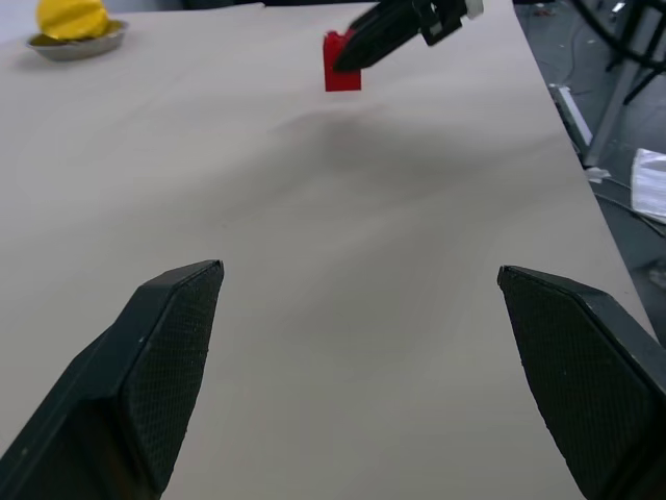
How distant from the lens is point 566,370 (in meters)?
0.073

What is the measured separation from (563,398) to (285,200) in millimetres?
241

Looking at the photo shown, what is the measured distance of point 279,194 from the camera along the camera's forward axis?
0.300 metres

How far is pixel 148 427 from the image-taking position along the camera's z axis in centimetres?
6.2

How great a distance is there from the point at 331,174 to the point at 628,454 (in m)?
0.269

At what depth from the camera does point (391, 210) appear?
10.66 inches

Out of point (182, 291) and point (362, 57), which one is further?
point (362, 57)

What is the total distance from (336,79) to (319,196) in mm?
138

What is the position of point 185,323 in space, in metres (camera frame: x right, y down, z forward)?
(-0.027, 0.013, 0.077)

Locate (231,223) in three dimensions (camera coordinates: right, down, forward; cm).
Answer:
(-6.9, -1.9, 28.1)

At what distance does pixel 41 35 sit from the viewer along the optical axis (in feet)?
2.035

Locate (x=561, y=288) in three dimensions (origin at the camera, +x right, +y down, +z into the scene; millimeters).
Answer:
(45, 7, 79)

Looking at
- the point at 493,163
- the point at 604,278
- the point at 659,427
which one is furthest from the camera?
the point at 493,163

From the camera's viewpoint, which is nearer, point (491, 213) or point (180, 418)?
point (180, 418)

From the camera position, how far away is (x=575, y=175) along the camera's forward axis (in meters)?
0.284

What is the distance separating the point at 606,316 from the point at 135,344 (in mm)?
77

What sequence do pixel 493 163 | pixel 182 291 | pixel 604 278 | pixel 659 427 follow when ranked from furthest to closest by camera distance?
pixel 493 163, pixel 604 278, pixel 182 291, pixel 659 427

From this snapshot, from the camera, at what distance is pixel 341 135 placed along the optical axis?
35.3 cm

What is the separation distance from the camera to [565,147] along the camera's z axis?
312 mm

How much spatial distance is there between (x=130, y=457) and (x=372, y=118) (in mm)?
349

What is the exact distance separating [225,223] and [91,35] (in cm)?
54.1

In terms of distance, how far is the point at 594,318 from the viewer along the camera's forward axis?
6.9 cm
